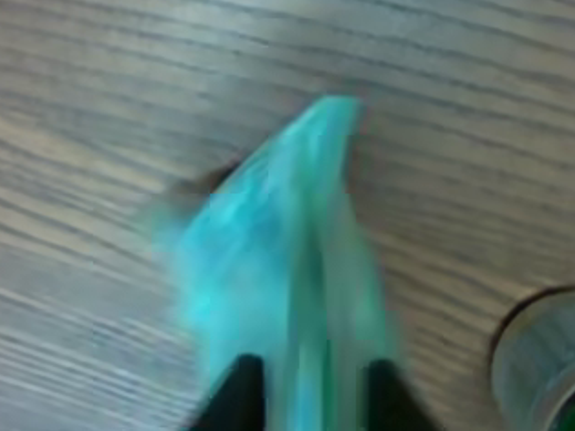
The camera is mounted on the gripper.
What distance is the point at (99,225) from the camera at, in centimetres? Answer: 23.6 centimetres
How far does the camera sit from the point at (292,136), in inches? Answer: 8.7 inches
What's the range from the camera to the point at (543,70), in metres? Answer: 0.211 metres
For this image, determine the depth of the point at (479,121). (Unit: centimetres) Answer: 21.7 centimetres
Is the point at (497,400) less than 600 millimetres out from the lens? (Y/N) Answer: Y
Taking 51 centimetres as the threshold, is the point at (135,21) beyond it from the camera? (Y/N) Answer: N
